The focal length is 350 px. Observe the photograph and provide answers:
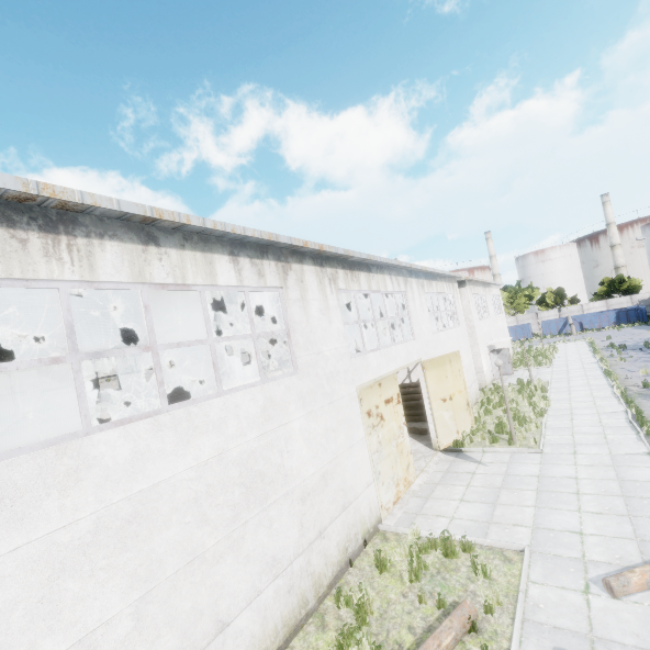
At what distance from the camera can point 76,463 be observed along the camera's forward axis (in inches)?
175

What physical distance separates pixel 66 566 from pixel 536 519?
32.7 ft

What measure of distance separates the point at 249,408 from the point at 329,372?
295 cm

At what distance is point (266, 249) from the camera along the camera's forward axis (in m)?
8.18

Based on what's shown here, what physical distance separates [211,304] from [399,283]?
7439mm

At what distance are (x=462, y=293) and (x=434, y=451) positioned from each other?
13964 millimetres

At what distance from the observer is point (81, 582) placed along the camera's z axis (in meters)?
4.25

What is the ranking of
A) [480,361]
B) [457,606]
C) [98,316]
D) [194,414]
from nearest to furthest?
1. [194,414]
2. [457,606]
3. [98,316]
4. [480,361]

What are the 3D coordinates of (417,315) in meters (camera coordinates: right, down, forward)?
(4.16, -0.40, 15.65)

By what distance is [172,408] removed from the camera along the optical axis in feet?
18.6

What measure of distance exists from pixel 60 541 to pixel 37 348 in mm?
17452

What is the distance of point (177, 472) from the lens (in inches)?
215

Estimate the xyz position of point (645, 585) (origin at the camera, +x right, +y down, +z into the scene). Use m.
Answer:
(5.73, 4.67, 6.10)

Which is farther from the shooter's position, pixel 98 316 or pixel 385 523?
pixel 98 316

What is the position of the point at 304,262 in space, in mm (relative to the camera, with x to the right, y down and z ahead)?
(-528, -1627, 9321)

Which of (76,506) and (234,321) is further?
(234,321)

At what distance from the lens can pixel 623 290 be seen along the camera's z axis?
5297 cm

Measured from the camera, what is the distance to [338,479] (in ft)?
28.8

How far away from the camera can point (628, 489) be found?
9.41 m

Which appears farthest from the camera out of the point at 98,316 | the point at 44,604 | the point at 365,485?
the point at 98,316

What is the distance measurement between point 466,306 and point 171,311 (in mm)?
19262

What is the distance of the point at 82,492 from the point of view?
4.44 m

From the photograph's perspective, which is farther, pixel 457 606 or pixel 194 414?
pixel 457 606
